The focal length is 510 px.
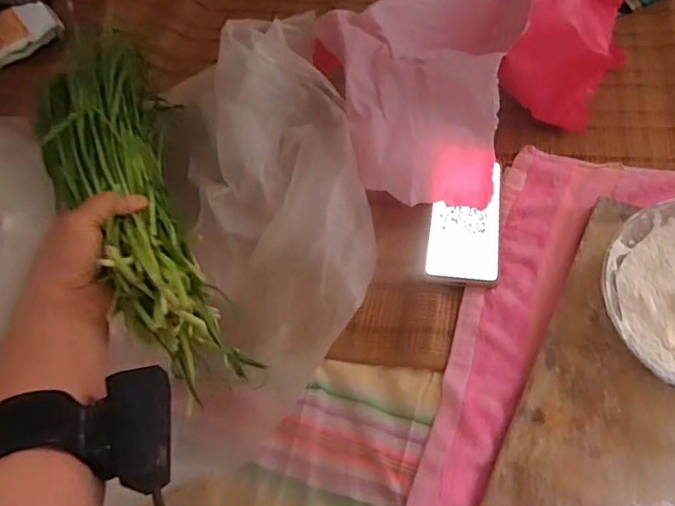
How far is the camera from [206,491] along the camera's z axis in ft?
1.50

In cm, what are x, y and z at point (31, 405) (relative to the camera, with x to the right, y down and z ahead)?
(-16.6, 8.5, 32.0)

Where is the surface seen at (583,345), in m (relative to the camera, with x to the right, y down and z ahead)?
(0.209, 0.078, 0.404)

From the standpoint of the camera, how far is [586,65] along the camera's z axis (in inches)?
19.64

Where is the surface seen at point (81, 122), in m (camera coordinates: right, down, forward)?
(-0.208, -0.111, 0.466)

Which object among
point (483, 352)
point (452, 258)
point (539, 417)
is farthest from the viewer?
point (452, 258)

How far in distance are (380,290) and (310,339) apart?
0.10 meters

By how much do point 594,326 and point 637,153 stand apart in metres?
0.23

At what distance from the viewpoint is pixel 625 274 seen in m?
0.40

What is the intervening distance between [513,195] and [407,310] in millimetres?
171

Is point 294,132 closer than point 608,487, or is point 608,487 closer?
point 608,487

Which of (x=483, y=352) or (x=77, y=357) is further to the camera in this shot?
(x=483, y=352)

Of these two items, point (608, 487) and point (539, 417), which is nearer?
point (608, 487)

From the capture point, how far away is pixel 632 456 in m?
0.36

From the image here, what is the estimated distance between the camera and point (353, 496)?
42.1cm

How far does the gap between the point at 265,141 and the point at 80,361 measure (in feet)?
0.82

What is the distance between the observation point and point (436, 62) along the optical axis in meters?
0.53

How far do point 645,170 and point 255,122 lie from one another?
40.0 cm

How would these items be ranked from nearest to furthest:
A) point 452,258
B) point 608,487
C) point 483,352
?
point 608,487 → point 483,352 → point 452,258

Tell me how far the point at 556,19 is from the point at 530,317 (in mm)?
305

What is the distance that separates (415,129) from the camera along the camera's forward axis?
524mm

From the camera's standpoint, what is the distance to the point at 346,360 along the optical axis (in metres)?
0.47

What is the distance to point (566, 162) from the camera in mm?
518
